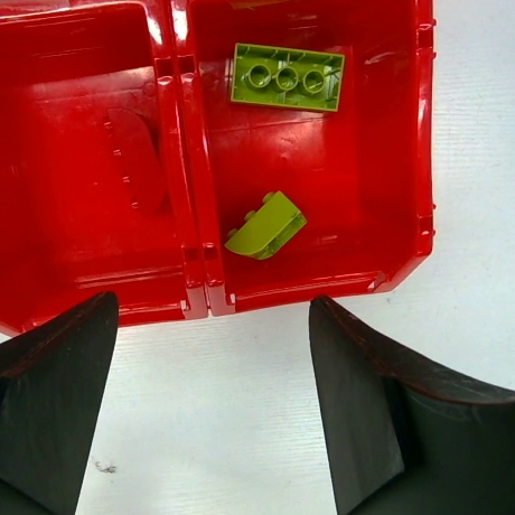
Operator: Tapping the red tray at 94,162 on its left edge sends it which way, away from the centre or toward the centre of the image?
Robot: toward the centre
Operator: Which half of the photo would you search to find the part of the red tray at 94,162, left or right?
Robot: left
